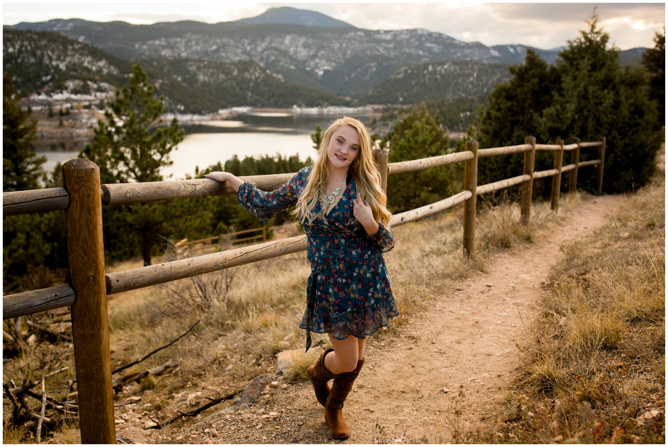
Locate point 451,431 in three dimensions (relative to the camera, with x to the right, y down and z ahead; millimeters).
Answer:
(593, 1050, 2215)

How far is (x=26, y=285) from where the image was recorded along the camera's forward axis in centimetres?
1506

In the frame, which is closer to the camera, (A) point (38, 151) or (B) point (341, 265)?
(B) point (341, 265)

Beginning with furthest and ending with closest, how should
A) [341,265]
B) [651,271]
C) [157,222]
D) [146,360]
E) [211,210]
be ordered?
[211,210]
[157,222]
[146,360]
[651,271]
[341,265]

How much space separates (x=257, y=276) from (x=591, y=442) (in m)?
5.23

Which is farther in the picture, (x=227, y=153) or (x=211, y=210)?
(x=227, y=153)

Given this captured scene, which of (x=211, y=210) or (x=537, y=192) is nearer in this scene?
(x=537, y=192)

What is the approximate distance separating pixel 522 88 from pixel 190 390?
32.0 ft

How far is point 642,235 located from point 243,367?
4.42 metres

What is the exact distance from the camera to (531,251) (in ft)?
18.3

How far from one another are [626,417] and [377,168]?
7.63 ft

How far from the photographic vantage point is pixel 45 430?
307 cm

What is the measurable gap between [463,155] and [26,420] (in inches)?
178

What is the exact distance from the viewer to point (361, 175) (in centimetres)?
211

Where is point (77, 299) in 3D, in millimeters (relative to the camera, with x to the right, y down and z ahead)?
(-1182, 352, 2020)

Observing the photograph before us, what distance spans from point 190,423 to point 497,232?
4340mm

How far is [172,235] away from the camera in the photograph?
16016 mm

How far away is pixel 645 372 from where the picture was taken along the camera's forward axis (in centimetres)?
221

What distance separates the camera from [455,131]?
4675 centimetres

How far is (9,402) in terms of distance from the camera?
3.83 metres

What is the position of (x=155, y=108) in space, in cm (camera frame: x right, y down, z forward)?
(-608, -392, 1490)

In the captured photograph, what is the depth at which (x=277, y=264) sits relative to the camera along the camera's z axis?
888 centimetres

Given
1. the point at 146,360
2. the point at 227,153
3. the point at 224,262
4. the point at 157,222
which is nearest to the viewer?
the point at 224,262
